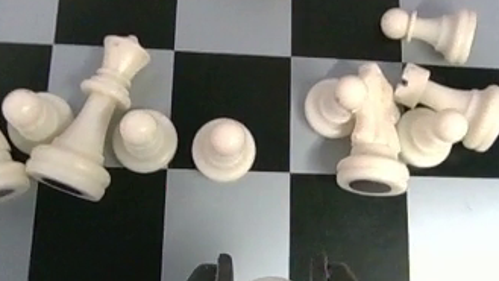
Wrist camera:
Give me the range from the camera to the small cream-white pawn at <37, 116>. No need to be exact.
I'd say 13 centimeters.

